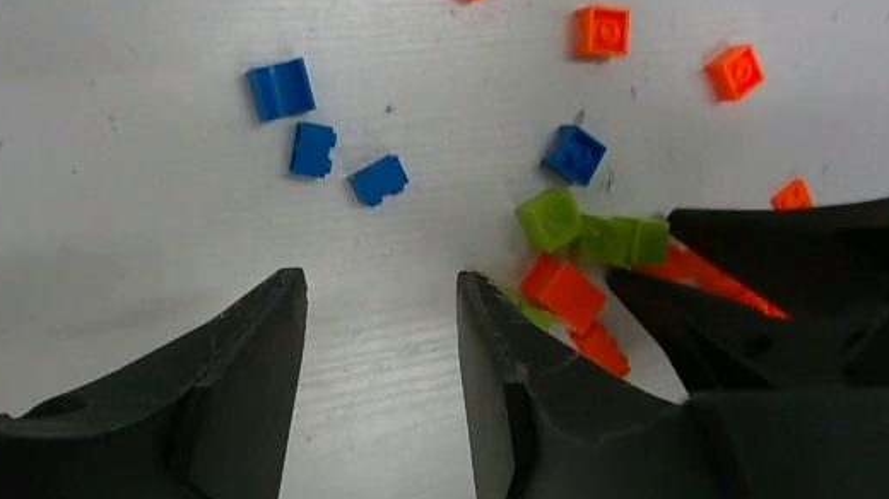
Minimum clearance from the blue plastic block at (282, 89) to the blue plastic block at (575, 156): 8.1 cm
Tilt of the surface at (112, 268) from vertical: 90 degrees
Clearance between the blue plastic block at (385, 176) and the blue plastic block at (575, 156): 5.1 cm
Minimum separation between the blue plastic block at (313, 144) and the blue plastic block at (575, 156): 7.3 cm
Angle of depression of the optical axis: 66 degrees
